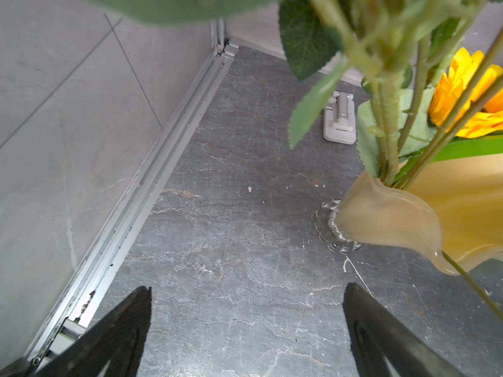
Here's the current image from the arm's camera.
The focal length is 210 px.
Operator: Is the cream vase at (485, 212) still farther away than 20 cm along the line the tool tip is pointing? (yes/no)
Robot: no
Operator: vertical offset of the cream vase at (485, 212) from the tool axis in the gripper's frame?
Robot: The gripper should go 0.9 in down.
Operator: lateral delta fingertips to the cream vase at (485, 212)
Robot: Close to 8.6 in right.
